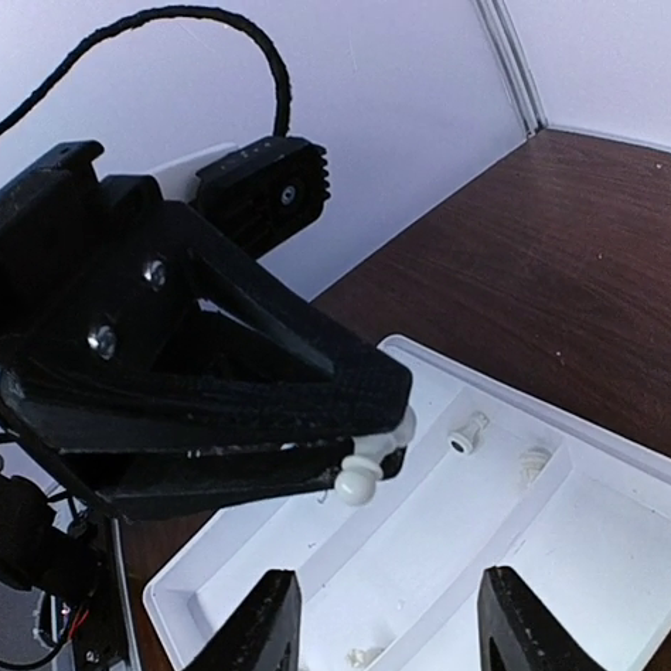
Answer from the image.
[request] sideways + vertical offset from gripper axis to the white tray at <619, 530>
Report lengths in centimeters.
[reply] 12.8 centimeters right / 10.2 centimeters down
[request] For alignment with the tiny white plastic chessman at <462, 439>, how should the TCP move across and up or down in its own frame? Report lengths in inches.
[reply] 2.0 inches right / 3.9 inches down
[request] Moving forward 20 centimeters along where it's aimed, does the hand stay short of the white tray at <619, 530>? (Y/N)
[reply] N
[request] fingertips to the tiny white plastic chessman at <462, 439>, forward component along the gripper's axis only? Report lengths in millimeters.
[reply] around 192 millimeters
